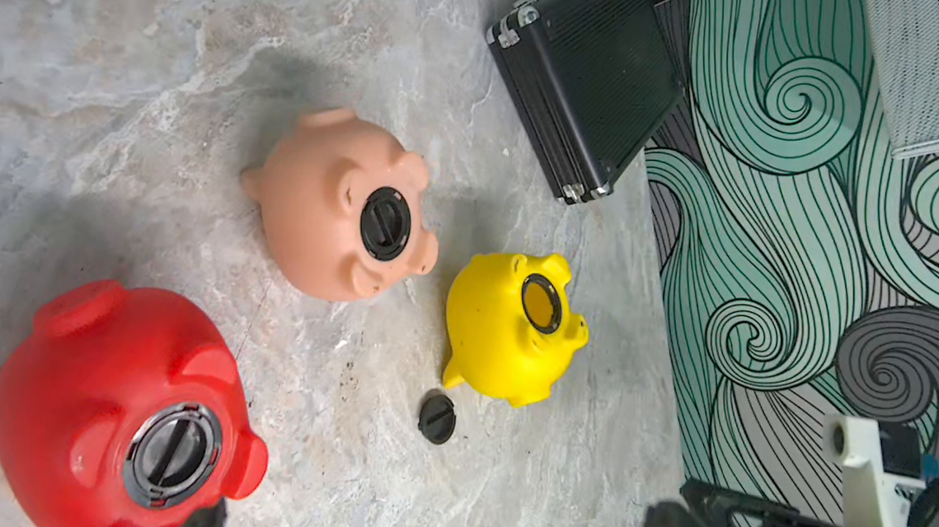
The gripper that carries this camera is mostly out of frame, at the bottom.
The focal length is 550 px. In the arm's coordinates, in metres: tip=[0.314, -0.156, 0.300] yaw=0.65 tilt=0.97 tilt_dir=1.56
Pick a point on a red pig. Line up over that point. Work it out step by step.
Red pig: at (100, 388)
Where the gripper would land: (130, 423)
Offset right in the image ≈ -0.012 m
Offset up in the image ≈ 0.014 m
Image right, in the arm's axes = (cos(yaw), sin(yaw)) = (cos(0.65), sin(0.65)) = (0.796, 0.605)
Image up, in the arm's axes = (-sin(yaw), cos(yaw)) = (-0.605, 0.796)
Move = offset right · image right + offset up · image up = -0.012 · (0.796, 0.605) + 0.014 · (-0.605, 0.796) = (-0.018, 0.004) m
New position = tip + move = (0.314, -0.156) + (-0.018, 0.004) = (0.296, -0.152) m
Length of the move = √((-0.018)² + 0.004²) = 0.018 m
Already lined up (within 0.02 m)? 0.018 < 0.02, so yes
